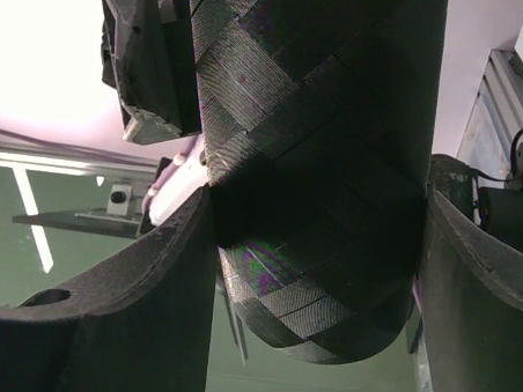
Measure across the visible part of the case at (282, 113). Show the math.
True span ≈ 5.6 cm
Edges: (200, 113), (434, 113)
Apparent span = 434 - 200 = 234 px
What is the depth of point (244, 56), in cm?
10.9
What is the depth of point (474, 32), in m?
0.712
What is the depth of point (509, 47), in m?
0.721
